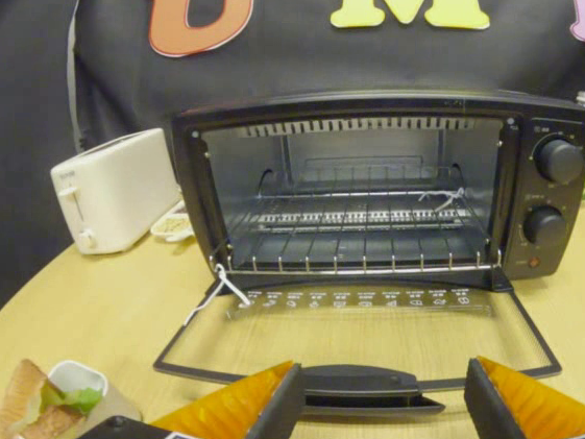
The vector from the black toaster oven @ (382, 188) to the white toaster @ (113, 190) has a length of 375 millimetres.
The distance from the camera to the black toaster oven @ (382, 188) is 460 millimetres.
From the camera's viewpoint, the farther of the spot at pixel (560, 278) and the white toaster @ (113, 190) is the white toaster @ (113, 190).
